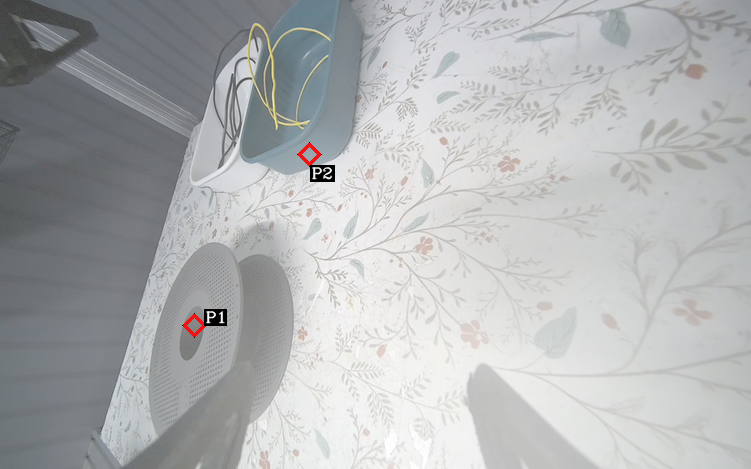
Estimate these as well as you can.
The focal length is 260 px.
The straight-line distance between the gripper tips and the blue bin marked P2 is 26.6 centimetres.
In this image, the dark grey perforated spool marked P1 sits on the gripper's left.
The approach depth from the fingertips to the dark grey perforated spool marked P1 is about 17.5 centimetres.
